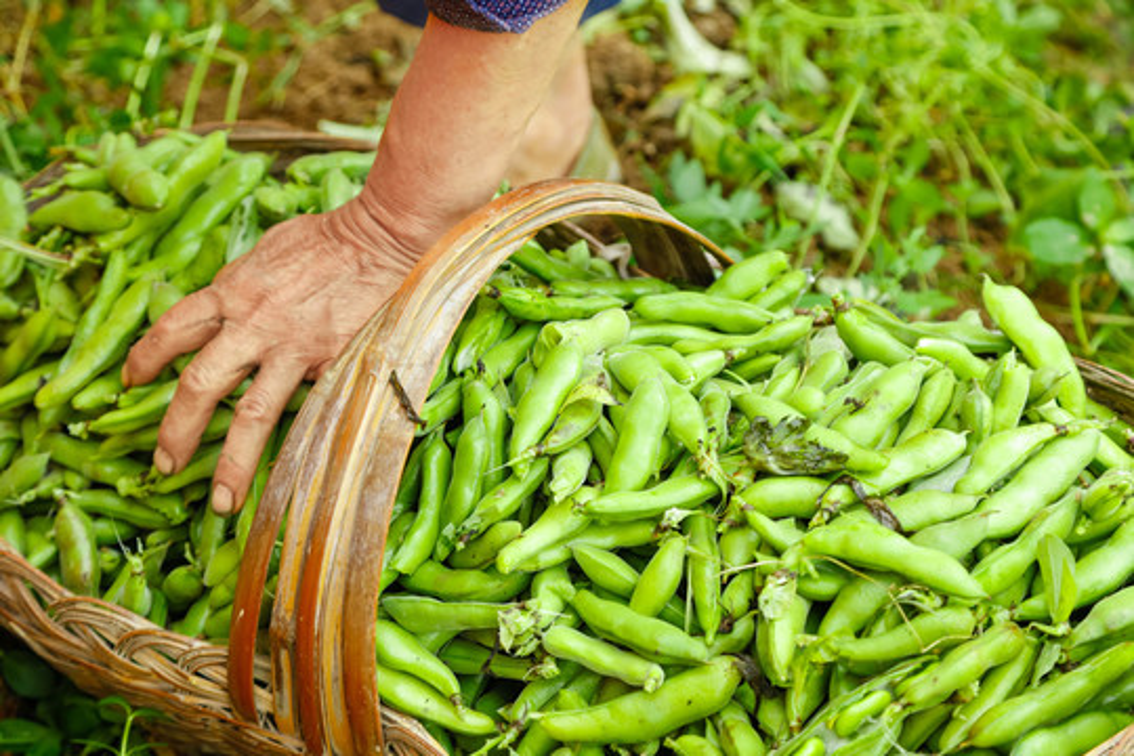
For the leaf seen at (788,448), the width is 2.9 cm.
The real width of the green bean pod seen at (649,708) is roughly 2.3 cm.
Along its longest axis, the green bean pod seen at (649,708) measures 9.6 cm.
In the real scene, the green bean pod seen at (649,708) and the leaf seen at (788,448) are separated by 15.1 cm, point to point.
